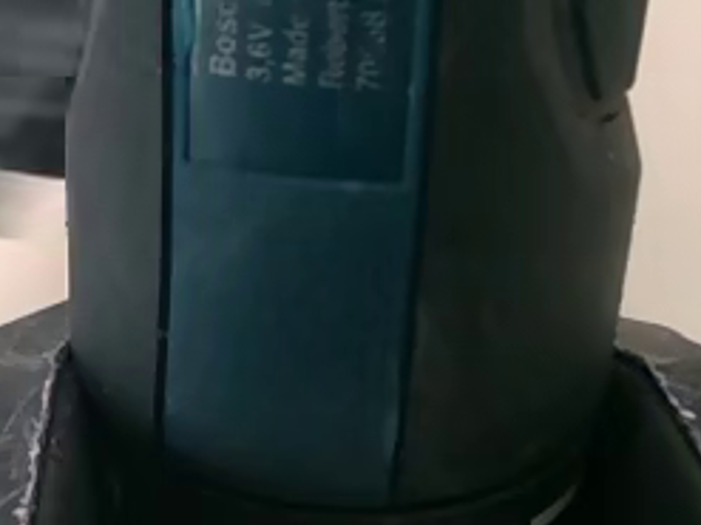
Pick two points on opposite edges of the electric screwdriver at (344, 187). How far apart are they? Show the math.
Actual span ~ 3.4 cm
Opposite edges: (69, 186), (633, 189)
Span in pixels = sqrt((633 - 69)**2 + (189 - 186)**2) = 564 px
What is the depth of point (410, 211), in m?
0.060
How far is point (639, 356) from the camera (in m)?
0.076
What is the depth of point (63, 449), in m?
0.071
